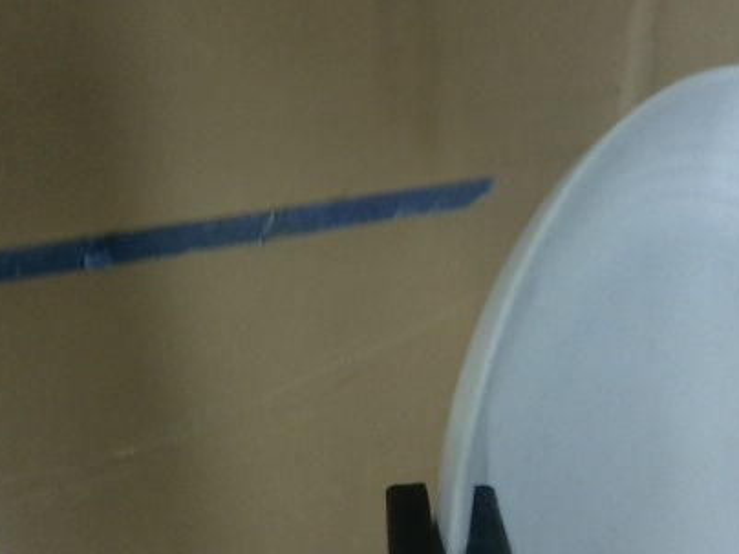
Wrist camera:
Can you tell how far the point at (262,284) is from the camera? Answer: 27.7 cm
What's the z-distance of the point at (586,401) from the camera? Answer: 18.3 cm
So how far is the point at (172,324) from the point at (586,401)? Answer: 14.2 cm
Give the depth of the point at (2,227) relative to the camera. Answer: 24.4 cm
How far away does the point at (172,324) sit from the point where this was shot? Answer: 27.3 cm
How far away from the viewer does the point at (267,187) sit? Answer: 26.5 cm
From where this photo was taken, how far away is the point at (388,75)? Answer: 26.3 cm
